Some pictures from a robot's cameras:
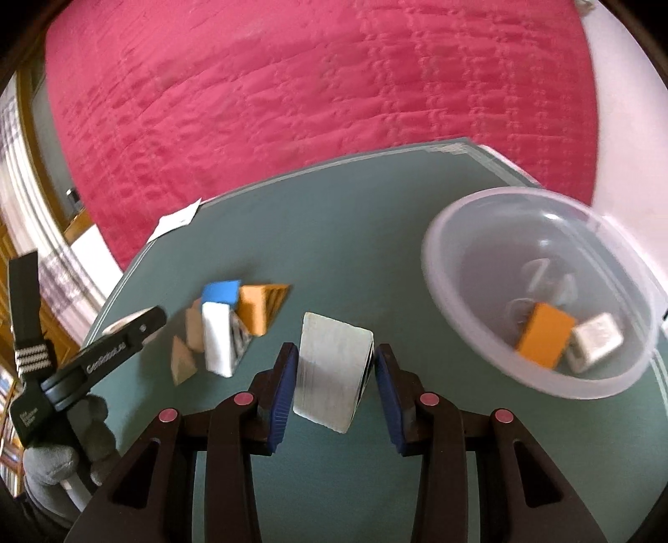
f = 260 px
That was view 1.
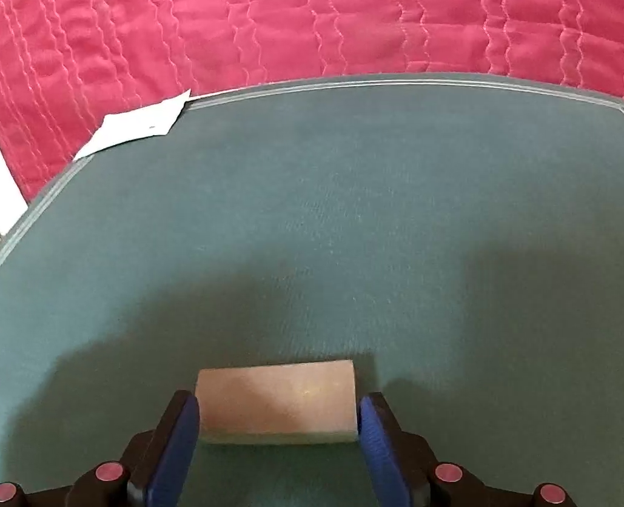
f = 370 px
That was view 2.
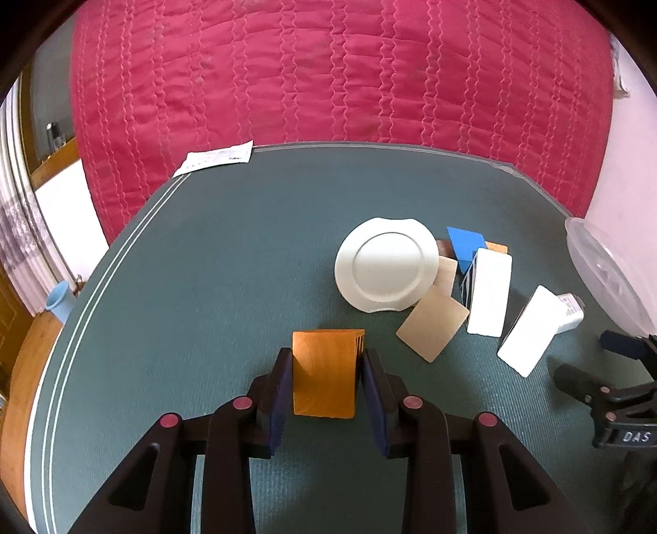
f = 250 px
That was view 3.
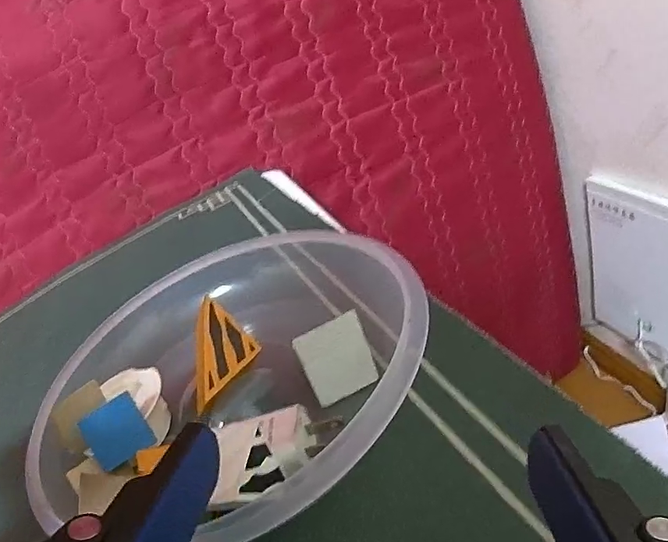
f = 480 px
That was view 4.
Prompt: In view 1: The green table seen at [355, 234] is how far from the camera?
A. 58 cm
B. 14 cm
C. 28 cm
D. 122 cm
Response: C

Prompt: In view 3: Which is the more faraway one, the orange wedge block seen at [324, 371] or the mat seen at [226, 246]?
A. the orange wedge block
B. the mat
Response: B

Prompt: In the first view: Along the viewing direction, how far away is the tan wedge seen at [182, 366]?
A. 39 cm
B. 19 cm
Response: B

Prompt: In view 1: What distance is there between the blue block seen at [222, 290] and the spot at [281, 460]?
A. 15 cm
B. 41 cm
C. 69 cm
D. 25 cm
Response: A

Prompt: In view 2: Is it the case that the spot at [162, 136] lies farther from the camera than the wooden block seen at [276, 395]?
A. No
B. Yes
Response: B

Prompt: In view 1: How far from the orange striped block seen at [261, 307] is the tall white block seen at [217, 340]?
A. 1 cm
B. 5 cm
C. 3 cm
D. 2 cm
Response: B

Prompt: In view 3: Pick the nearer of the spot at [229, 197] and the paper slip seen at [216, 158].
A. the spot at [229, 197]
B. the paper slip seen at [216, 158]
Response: A

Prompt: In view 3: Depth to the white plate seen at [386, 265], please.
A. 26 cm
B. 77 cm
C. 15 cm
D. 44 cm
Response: C

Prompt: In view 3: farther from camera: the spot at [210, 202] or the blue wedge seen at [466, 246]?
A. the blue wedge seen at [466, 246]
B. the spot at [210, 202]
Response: B

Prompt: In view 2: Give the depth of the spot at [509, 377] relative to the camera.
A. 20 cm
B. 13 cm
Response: B

